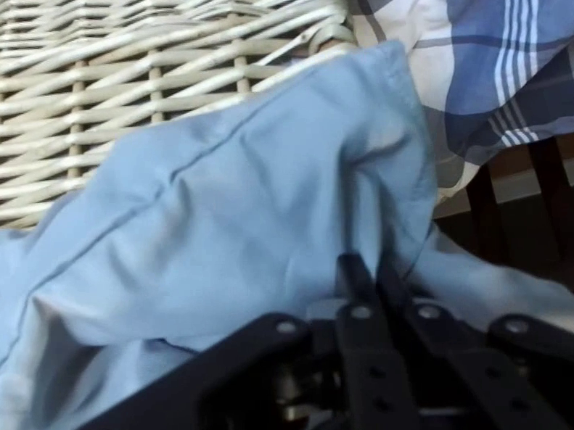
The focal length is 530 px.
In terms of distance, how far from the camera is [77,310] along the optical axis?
0.156 metres

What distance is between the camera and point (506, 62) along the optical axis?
1.691 feet

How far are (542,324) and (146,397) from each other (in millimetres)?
88

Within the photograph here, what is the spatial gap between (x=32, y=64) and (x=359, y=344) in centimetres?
25.8

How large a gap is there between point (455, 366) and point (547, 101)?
0.624m

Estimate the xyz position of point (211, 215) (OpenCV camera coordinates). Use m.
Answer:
(-0.023, 0.000, 0.160)

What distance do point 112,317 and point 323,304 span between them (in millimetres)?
63

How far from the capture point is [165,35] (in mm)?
280

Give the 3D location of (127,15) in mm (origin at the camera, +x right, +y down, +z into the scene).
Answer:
(-89, -111, 296)

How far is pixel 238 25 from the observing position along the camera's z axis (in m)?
0.281

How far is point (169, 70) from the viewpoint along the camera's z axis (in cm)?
28.0

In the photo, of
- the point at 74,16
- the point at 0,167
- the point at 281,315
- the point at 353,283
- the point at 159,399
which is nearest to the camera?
the point at 159,399

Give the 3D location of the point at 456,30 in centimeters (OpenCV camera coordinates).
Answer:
(16.8, -18.4, 54.6)

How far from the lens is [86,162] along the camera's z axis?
0.256 meters

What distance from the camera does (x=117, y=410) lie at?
3.58 inches

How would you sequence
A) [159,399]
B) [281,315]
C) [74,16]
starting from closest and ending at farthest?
[159,399] → [281,315] → [74,16]

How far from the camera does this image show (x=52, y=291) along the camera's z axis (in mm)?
156

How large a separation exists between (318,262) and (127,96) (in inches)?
6.41

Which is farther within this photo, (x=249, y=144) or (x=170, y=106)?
(x=170, y=106)

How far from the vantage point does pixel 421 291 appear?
0.157 metres

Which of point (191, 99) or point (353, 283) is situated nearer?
point (353, 283)

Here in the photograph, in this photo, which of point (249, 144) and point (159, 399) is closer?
point (159, 399)
